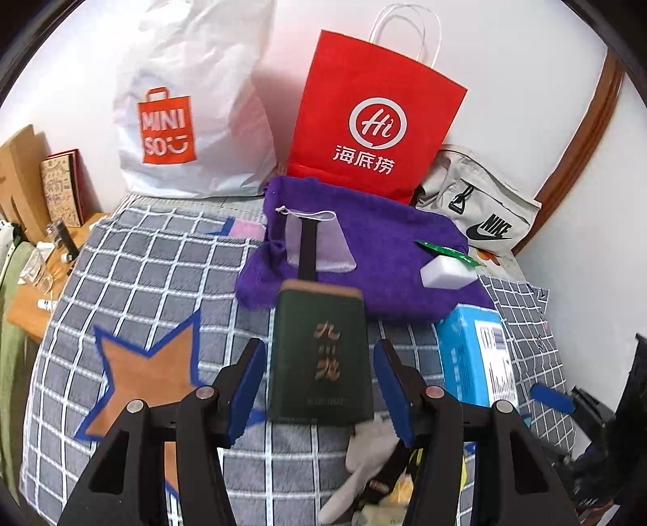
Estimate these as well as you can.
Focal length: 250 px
### Please tell me the depth of the dark green box at (322,356) as seen from the camera. Answer in cm. Reply in plain English.
It's about 18.3 cm away.

### Would the checked bed cover at (142,275) be farther from the viewpoint than the purple towel at (388,259)?
No.

### The red paper bag at (372,117) and the green packet at (447,251): which one is nearer to the camera? Reply in plain English.
Should be the red paper bag.

### Which is the far one, the grey Nike bag at (481,211) or the white Miniso bag at (190,105)? Reply in plain English.
The grey Nike bag, I'd say.

### Check: the white sponge at (447,275) nearer than 76 cm to camera?
Yes.

### distance camera the black strap at (308,246)
Answer in cm. Reply in plain English.
Close to 31.8 cm.

### Please report the distance between the lens and pixel (313,129). Answer in cm. Reply in plain English.
Roughly 31.2 cm from the viewpoint.

